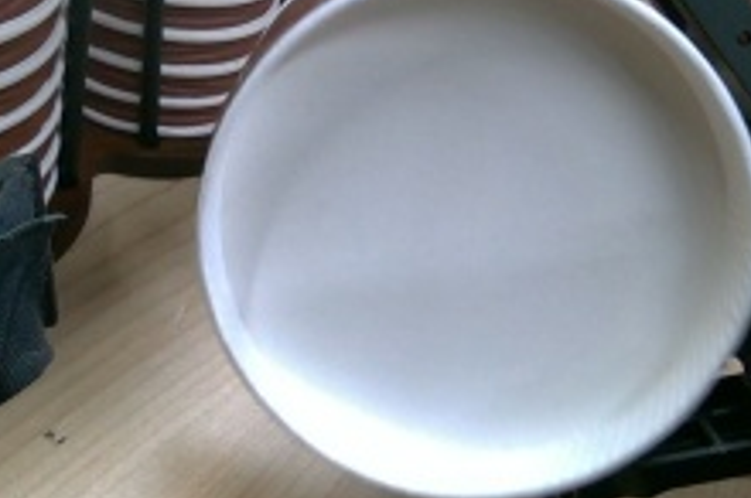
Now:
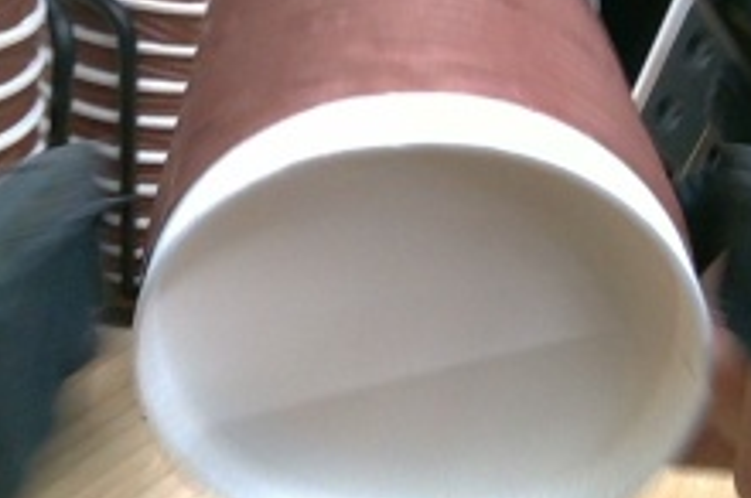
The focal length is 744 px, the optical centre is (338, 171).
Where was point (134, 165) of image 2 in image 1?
[162, 7]
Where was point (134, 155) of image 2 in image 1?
out of view
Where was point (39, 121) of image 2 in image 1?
out of view
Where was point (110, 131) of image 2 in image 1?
out of view
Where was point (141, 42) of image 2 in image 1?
out of view
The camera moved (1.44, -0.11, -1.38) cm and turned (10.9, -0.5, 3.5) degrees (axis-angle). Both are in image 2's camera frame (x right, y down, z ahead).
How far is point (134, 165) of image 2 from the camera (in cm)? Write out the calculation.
In image 1: (162, 7)
Lens distortion: small
Without the rotation = (162, 7) rotated by (-10.9, 0.5, -3.5) degrees = (167, 162)
Shift in x = 167 - 134 = 33 px
Pixels from centre = 167 - 338 = -171 px
Depth = (focal length * move right - pixels from centre * move ahead) / shift = (744 * 1.44 - (-171) * (-1.38)) / 33 = (1071.36 - 235.98) / 33 = 835.38 / 33 = 25.3 cm
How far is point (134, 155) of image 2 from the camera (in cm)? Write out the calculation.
In image 1: out of view, so can't triangulate
Depth by eye ~ 25.8 cm
